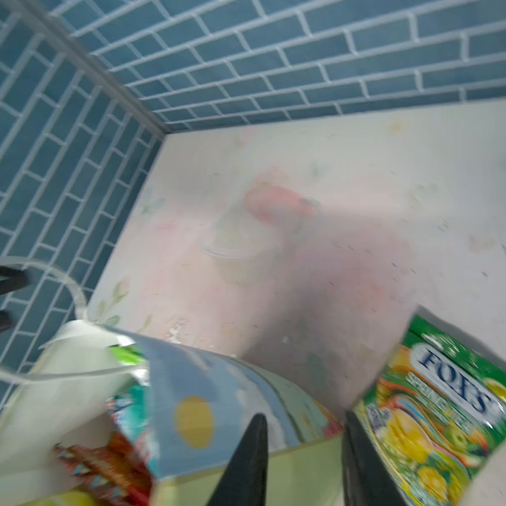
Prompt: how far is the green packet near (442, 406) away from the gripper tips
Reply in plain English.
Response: I'd put it at 26.7 cm.

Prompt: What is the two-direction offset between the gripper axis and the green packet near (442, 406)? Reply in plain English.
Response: Go 15.1 cm right and 16.9 cm down.

